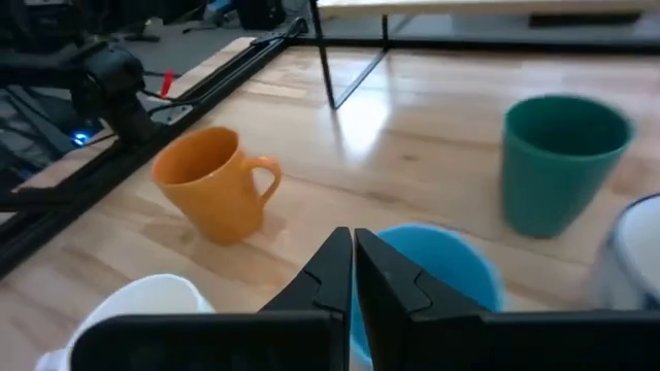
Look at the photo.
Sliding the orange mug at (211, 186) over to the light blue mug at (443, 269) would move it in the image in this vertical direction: down.
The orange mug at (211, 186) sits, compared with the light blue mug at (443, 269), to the left in the photo.
